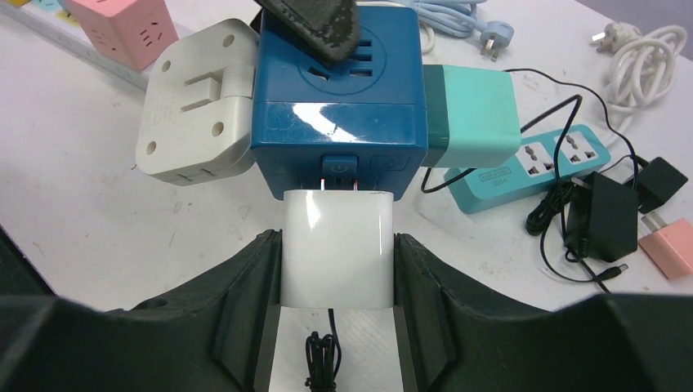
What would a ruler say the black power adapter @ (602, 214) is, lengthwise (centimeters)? 7.6
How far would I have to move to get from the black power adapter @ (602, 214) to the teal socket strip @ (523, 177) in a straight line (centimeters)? 7.2
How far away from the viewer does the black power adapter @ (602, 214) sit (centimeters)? 30.6
